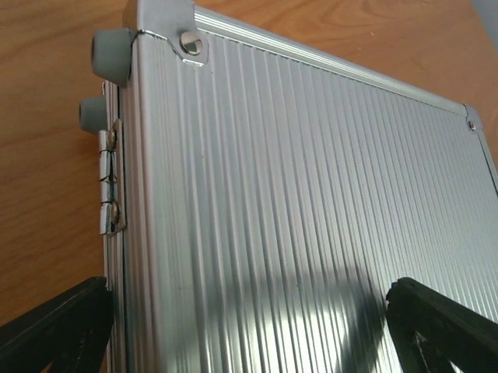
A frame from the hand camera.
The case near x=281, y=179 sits 0.040 metres from the gripper's fingertips.
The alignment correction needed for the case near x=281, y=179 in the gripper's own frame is 0.008 metres to the right and 0.038 metres up.
